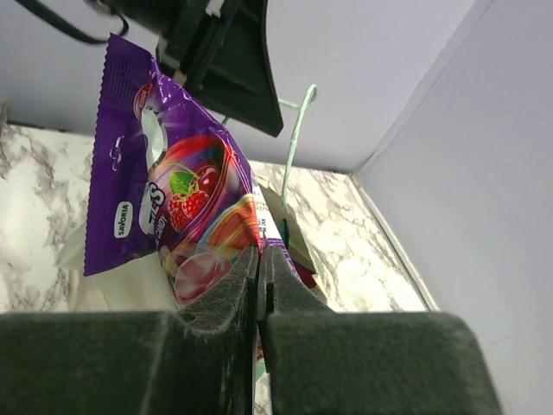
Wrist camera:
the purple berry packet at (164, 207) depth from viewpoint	16.2 cm
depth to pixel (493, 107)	61.7 cm
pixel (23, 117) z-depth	55.3 cm
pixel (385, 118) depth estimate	79.9 cm
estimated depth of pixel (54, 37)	48.2 cm
